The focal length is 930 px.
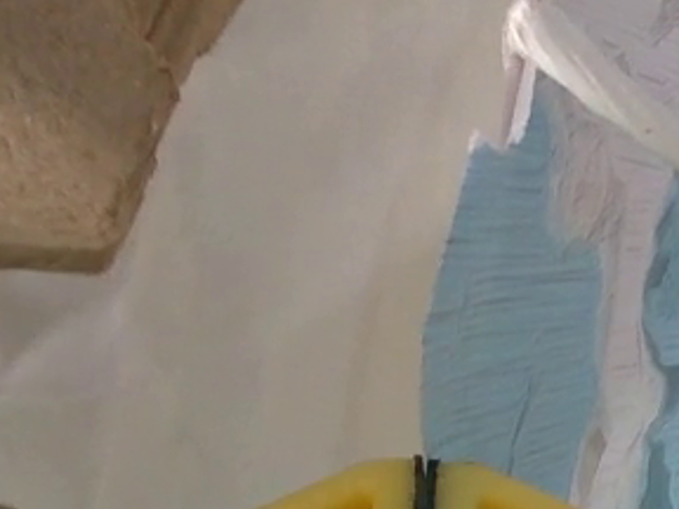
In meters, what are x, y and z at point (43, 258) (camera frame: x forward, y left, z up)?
(0.103, 0.032, 0.000)

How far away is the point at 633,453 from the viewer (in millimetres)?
139

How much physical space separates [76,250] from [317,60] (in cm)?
35.8

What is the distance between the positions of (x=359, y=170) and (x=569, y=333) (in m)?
0.33

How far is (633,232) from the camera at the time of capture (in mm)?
126

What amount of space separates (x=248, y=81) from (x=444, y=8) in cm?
10.1

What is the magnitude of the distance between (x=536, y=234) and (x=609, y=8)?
1.32 inches

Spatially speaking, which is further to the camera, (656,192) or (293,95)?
(293,95)

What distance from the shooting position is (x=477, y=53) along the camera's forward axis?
42.9 cm

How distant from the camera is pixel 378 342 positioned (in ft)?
1.44

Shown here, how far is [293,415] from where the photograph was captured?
1.461 feet

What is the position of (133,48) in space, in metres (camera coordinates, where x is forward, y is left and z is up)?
(0.096, 0.021, 0.021)

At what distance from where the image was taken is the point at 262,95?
0.45 meters

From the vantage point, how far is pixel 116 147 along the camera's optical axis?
0.312 ft

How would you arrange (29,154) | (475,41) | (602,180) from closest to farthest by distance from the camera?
1. (29,154)
2. (602,180)
3. (475,41)

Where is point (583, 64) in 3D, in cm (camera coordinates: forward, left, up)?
(10.8, -2.9, 2.3)

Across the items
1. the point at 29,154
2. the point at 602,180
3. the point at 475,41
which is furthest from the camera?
the point at 475,41

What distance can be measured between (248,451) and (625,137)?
355 millimetres

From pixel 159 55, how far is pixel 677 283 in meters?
0.08

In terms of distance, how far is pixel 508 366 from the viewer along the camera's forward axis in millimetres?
112

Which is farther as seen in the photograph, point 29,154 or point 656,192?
point 656,192

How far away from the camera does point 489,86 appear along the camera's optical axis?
1.397 feet
